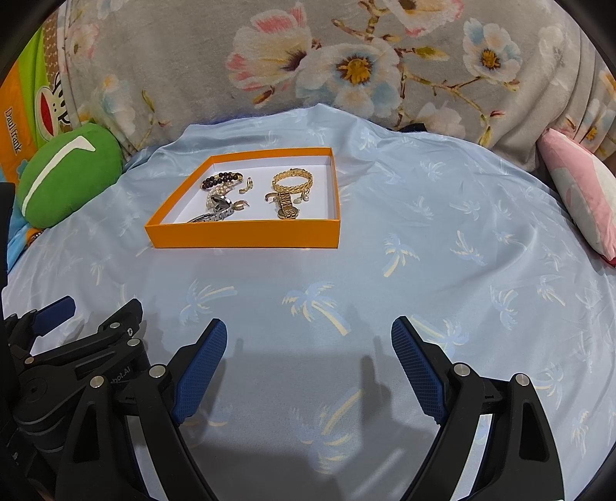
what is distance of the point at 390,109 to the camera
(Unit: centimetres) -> 42.3 centimetres, roughly.
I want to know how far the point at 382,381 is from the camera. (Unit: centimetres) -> I'd estimate 12.7 centimetres.
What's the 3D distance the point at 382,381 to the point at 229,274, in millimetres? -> It comes to 148 millimetres.
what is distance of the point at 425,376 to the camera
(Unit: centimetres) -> Depth: 7.1 centimetres.
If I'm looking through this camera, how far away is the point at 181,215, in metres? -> 0.277 metres from the camera.
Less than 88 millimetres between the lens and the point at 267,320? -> no
